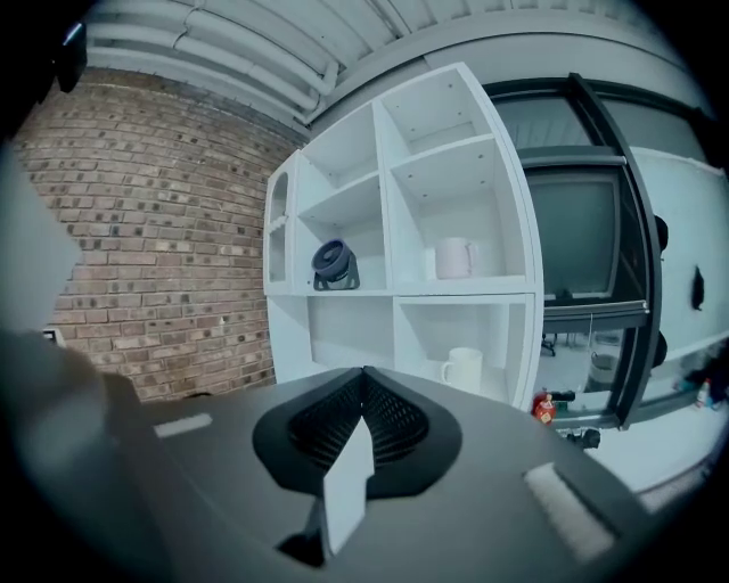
Q1. the depth at pixel (472,382)?
A. 34 cm
B. 17 cm
C. 9 cm
D. 68 cm
A1. A

Q2. Checking: how far is the white cup at pixel (465,368) from my camera right now?
A. 11 cm
B. 6 cm
C. 35 cm
D. 20 cm
A2. C

Q3. Which is closer to where the photo was taken from, pixel (471,389) or pixel (336,171)?
A. pixel (336,171)
B. pixel (471,389)
A3. B

Q4. Pixel (514,384) is how far from the camera?
A. 15 cm
B. 9 cm
C. 5 cm
D. 26 cm
A4. D

Q5. Pixel (270,214) is further than pixel (318,260) by how much?
A. 6 cm
B. 14 cm
C. 4 cm
D. 9 cm
A5. B

Q6. Give an estimate of the distance between pixel (336,171) and the white cup at pixel (465,368).
A. 177 cm
B. 56 cm
C. 99 cm
A6. C

Q7. How far is it from pixel (471,389) over to pixel (472,382)? Round it.
A7. 2 cm

